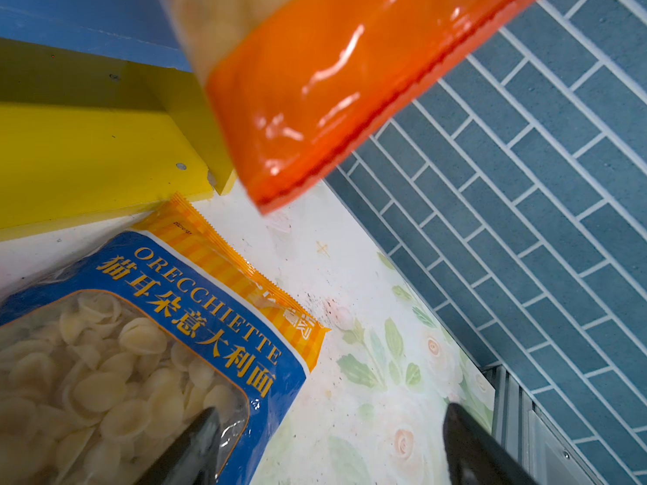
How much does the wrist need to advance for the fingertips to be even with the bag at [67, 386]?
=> 3.9 centimeters
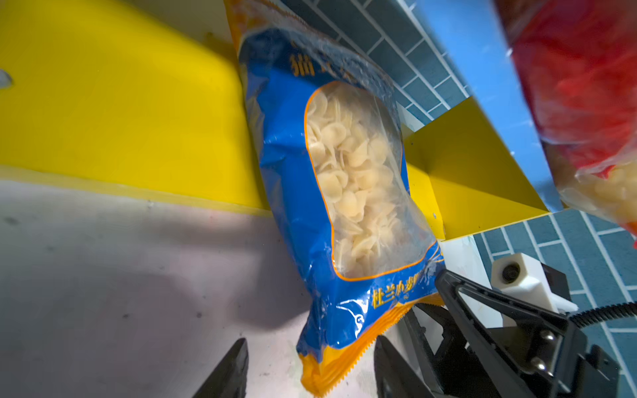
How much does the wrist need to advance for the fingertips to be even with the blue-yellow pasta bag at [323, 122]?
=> 9.9 centimeters
